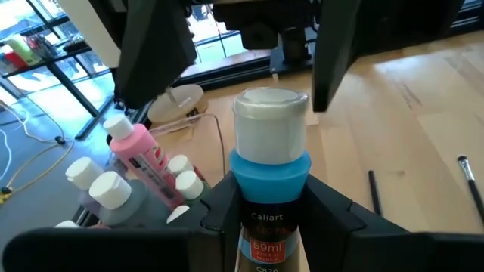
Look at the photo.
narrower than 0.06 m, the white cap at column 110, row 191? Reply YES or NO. YES
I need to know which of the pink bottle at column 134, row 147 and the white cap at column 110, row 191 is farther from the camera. the pink bottle
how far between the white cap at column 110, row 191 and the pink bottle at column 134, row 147 99 mm
